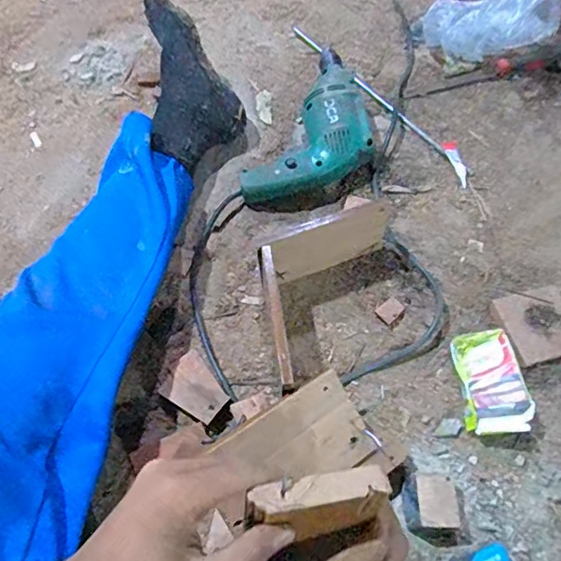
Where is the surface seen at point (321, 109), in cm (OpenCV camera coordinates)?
(5.3, -21.9, 67.3)

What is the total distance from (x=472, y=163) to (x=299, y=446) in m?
0.458

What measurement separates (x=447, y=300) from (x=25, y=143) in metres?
0.623

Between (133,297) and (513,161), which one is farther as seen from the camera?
(513,161)

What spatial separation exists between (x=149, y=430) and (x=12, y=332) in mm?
165

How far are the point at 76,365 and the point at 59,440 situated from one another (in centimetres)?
6.7

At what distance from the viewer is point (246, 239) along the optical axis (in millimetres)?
646

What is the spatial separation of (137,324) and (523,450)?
1.298 ft

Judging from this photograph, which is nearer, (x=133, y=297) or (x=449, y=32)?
(x=133, y=297)

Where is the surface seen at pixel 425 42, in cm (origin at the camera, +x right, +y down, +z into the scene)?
(22.9, -37.7, 83.1)

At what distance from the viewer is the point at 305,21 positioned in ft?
2.888

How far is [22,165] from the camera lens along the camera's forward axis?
2.411 ft

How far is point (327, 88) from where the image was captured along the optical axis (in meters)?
0.689

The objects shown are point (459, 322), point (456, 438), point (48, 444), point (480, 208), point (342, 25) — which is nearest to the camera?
point (48, 444)

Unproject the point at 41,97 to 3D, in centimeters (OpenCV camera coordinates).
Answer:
(-37.7, -28.8, 82.7)

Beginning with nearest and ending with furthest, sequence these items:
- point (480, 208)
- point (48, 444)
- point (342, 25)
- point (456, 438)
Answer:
point (48, 444) → point (456, 438) → point (480, 208) → point (342, 25)

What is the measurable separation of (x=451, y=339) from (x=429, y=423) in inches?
3.73

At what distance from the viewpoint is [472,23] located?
74.3cm

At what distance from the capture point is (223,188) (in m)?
0.692

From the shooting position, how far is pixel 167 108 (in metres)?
0.671

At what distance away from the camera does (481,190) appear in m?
0.678

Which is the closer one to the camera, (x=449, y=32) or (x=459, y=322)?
(x=459, y=322)

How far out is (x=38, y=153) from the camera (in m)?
0.744
